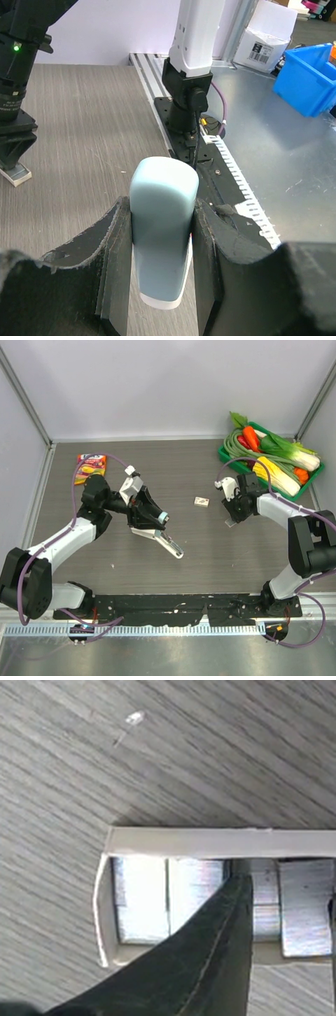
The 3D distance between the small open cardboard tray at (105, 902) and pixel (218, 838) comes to 31 mm.
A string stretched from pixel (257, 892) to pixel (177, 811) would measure 27 mm.
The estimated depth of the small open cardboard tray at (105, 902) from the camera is 161 mm.
